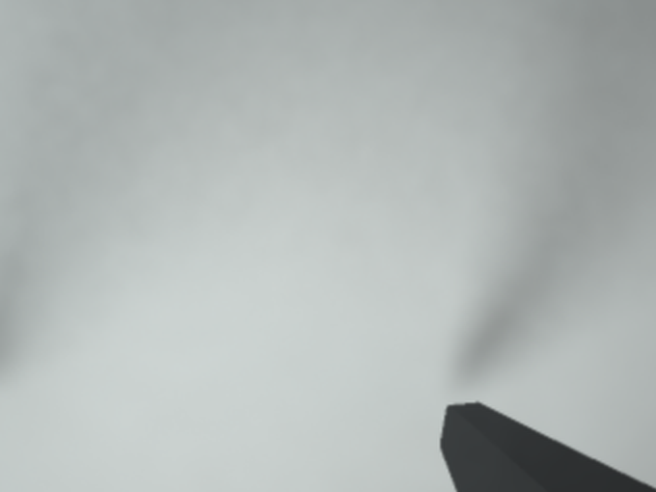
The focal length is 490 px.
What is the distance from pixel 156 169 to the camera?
0.289ft

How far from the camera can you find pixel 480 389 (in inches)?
4.13

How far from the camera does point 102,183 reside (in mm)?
87

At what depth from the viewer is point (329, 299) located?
0.317 feet

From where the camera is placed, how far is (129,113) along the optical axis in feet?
0.281

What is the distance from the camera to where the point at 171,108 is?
86mm

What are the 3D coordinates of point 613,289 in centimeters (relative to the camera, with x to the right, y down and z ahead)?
(6.9, 1.0, 10.5)

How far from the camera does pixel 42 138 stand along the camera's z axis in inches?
3.30

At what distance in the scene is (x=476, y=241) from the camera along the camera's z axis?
9.9 cm

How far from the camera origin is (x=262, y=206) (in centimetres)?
9.2

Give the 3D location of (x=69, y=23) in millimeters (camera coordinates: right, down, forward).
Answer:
(-49, -45, 81)
